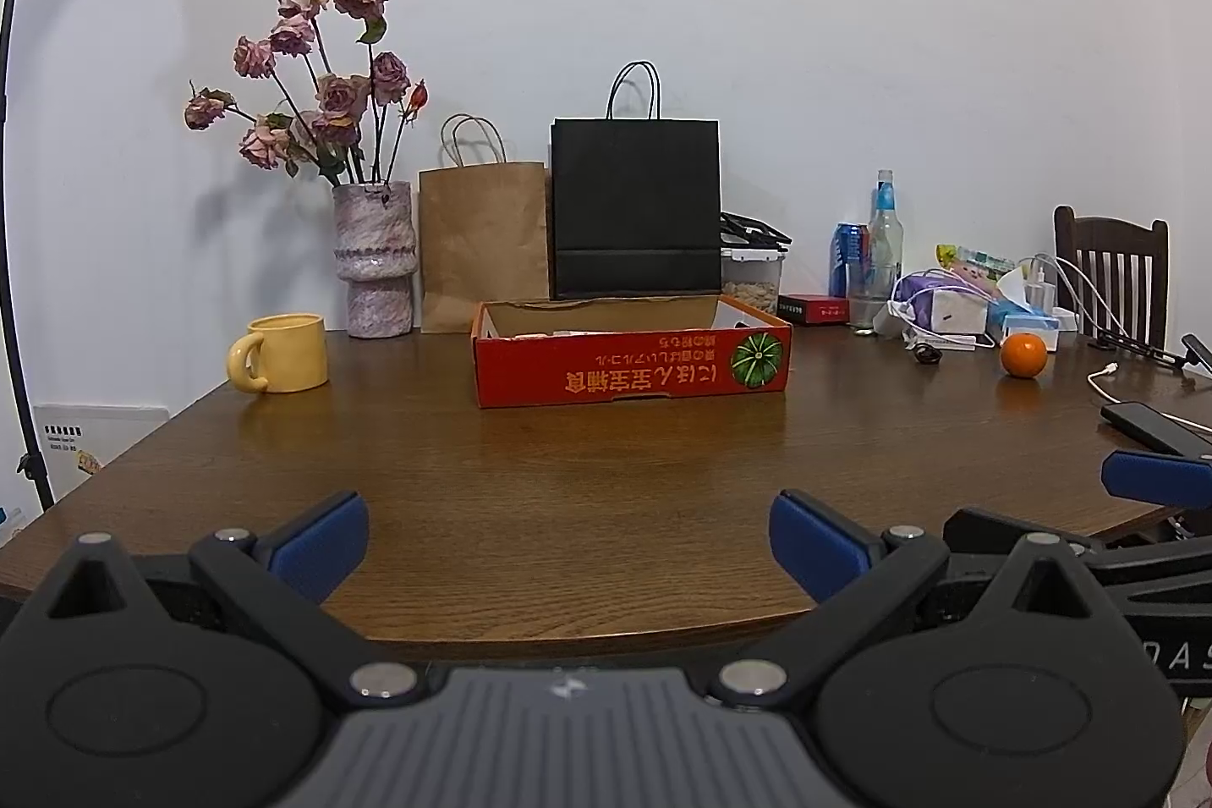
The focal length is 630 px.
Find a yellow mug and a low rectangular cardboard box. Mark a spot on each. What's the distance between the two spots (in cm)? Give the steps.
Yellow mug: pixel (280, 357), depth ≈ 66.1 cm
Low rectangular cardboard box: pixel (600, 349), depth ≈ 61.3 cm
Difference across the image ≈ 35.6 cm
Depth difference = 66.1 - 61.3 = 4.8 cm
Distance = sqrt(difference across the image^2 + depth difference^2) = sqrt(35.6^2 + 4.8^2) = 35.9 cm
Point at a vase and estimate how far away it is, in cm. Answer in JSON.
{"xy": [374, 227], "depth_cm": 90.5}
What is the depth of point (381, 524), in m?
0.39
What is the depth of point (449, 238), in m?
0.98
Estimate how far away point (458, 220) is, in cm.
97.7
